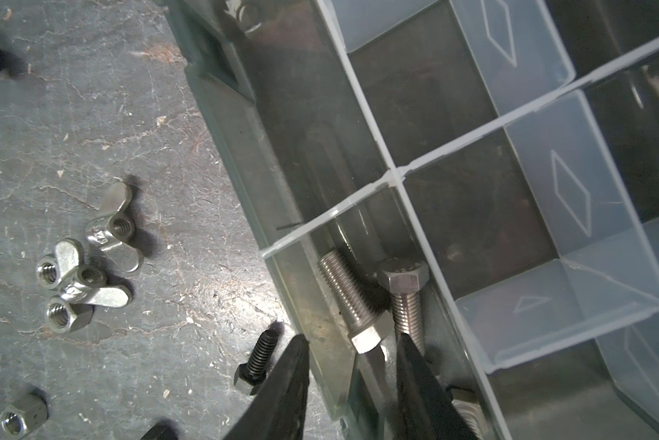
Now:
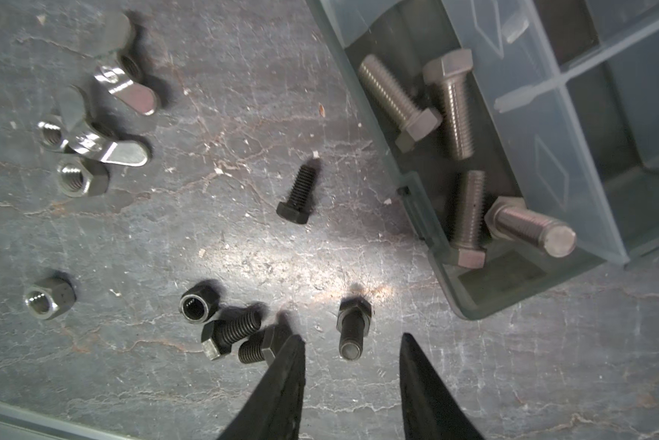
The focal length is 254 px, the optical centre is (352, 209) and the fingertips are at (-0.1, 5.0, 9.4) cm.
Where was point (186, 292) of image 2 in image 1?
[146, 433]
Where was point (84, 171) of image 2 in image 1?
[70, 311]
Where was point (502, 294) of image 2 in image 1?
out of view
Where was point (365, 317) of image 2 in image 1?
out of view
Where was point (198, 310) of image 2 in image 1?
out of view
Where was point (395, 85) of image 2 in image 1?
[351, 285]
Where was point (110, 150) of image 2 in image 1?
[94, 294]
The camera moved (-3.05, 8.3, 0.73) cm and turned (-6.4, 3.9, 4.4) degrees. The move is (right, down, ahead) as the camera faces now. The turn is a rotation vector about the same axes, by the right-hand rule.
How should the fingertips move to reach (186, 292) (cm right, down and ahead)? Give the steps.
In image 1: (146, 433)
Lens distortion: small
With the camera's turn undone = (146, 433) rotated by (6.4, -3.9, -4.4) degrees = (153, 412)
Parallax in y = 412 − 292 = 120 px
Pixels from centre = 412 − 209 = 203 px
Depth = (focal length × move down − pixels from centre × move ahead) / parallax = (254 × 8.3 − 203 × 0.73) / 120 = (2108.2 − 148.19) / 120 = 1960.01 / 120 = 16.3 cm
Right of the camera ≈ -10.7 cm
Down from the camera ≈ 5.0 cm
Offset = (right, down, depth) − fingertips = (-10.7, 5.0, 16.3) − (-0.1, 5.0, 9.4) = (-10.6, 0.0, 6.9) cm
Is that point where the fingertips would close? no
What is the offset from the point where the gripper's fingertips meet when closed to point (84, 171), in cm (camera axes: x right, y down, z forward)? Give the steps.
In image 1: (70, 311)
Lens distortion: small
With the camera's turn undone = (70, 311) rotated by (6.4, -3.9, -4.4) degrees = (51, 308)
Parallax in y = 308 − 171 = 137 px
Pixels from centre = 308 − 209 = 99 px
Depth = (focal length × move down − pixels from centre × move ahead) / parallax = (254 × 8.3 − 99 × 0.73) / 137 = (2108.2 − 72.27) / 137 = 2035.93 / 137 = 14.9 cm
Right of the camera ≈ -15.8 cm
Down from the camera ≈ -2.1 cm
Offset = (right, down, depth) − fingertips = (-15.8, -2.1, 14.9) − (-0.1, 5.0, 9.4) = (-15.7, -7.1, 5.5) cm
Is that point where the fingertips would close? no
